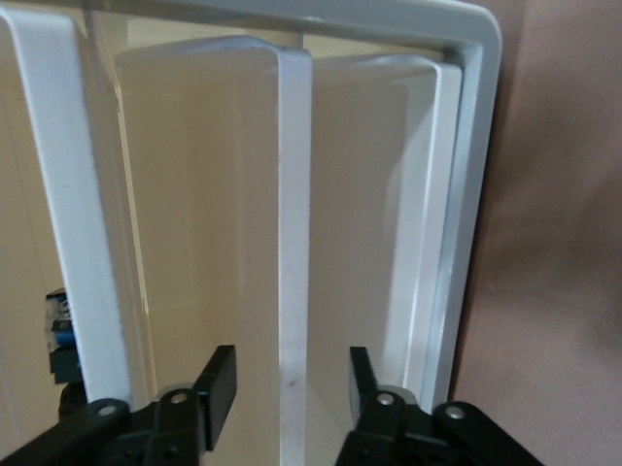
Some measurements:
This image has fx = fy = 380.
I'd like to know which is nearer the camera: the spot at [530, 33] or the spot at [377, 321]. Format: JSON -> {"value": "spot at [530, 33]"}
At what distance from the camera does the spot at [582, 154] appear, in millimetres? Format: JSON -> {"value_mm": 133}
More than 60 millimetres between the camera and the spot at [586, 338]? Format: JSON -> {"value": true}
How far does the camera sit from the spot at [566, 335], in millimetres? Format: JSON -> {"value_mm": 143}
